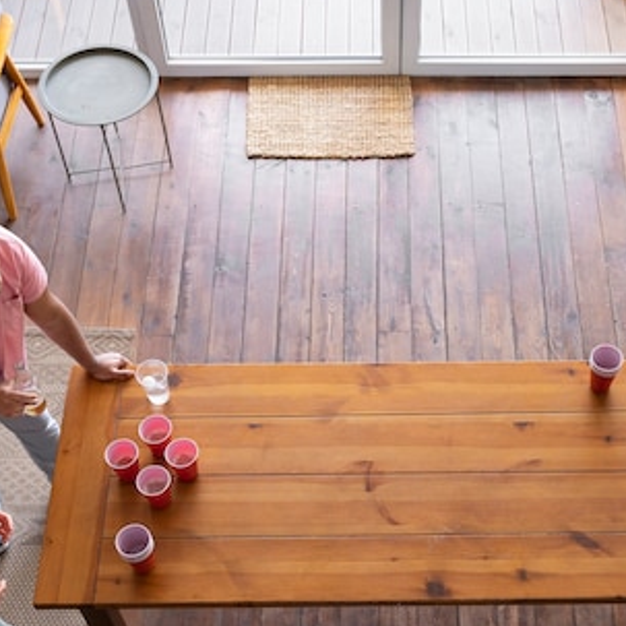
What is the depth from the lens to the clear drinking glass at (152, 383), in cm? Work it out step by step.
Edges: (153, 358), (153, 407)
Actual size across the view ~ 12.9 cm
Size in the image = 407 - 358 = 49 px
Focal length ~ 1000 px
Distance = focal length * actual size / size in the image = 1000 * 12.9 / 49 = 263.3 cm
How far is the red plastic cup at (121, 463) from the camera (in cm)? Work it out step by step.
Edges: (123, 438), (123, 482)
Actual size across the view ~ 11.3 cm
Size in the image = 482 - 438 = 44 px
Distance = focal length * actual size / size in the image = 1000 * 11.3 / 44 = 256.8 cm
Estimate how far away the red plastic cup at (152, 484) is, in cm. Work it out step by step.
Edges: (154, 464), (154, 508)
Actual size across the view ~ 11.1 cm
Size in the image = 508 - 464 = 44 px
Distance = focal length * actual size / size in the image = 1000 * 11.1 / 44 = 252.3 cm
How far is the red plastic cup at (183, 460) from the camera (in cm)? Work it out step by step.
Edges: (183, 437), (183, 482)
Actual size across the view ~ 11.5 cm
Size in the image = 482 - 437 = 45 px
Distance = focal length * actual size / size in the image = 1000 * 11.5 / 45 = 255.6 cm
